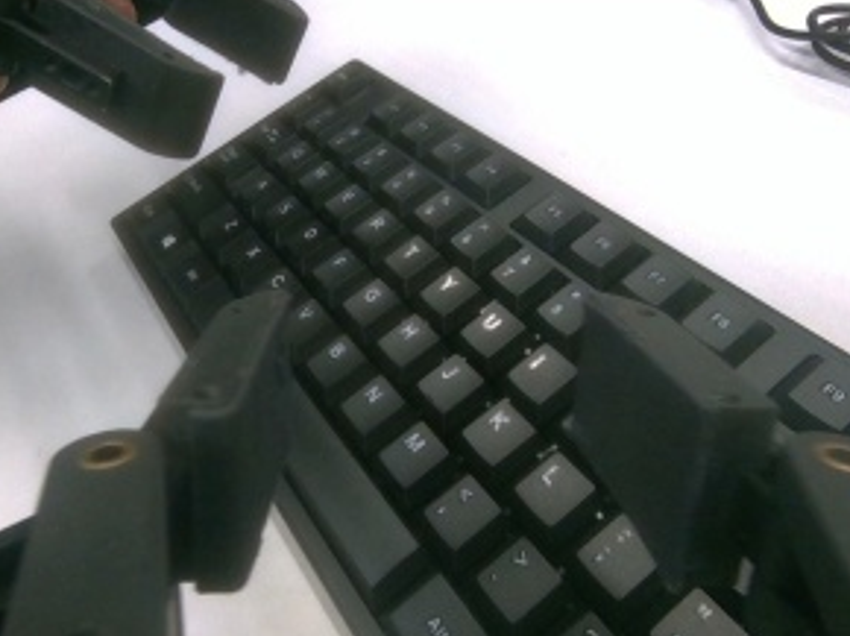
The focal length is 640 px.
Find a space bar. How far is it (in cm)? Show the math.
Pixel: (379, 552)
Edge pixels: (318, 525), (374, 487)
Size in the image = sqrt((374 - 318)**2 + (525 - 487)**2) = 68 px
True size ~ 1.6 cm
Distance = focal length * true size / size in the image = 640 * 1.6 / 68 = 15.1 cm
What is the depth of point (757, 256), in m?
0.19
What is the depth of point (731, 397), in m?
0.07
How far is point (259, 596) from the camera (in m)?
0.17
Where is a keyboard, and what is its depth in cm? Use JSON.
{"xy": [441, 256], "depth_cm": 19.5}
